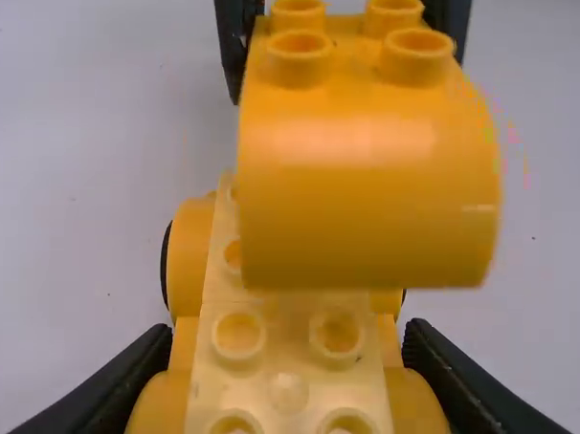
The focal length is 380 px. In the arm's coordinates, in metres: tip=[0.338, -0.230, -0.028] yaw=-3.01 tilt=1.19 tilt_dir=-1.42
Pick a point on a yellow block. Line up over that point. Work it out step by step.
Yellow block: at (365, 186)
Going straight down, the gripper lands at: (288, 343)
Gap right in the picture ≈ 0.012 m
Gap up in the picture ≈ -0.006 m, after correcting for the viewing angle (in raw pixels, the point is above the landing spot)
Picture right, in the arm's axes = (cos(yaw), sin(yaw)) = (cos(-3.01), sin(-3.01)) = (-0.991, -0.131)
Picture up, in the arm's axes = (-sin(yaw), cos(yaw)) = (0.131, -0.991)
Move = gap right × picture right + gap up × picture up = 0.012 × (-0.991, -0.131) + (-0.006) × (0.131, -0.991) = (-0.013, 0.004) m
Target = tip + move = (0.338, -0.230) + (-0.013, 0.004) = (0.325, -0.226) m
Distance to move = √((-0.013)² + 0.004²) = 0.014 m
Lined up before moving (within 0.02 m)? 0.014 < 0.02, so yes
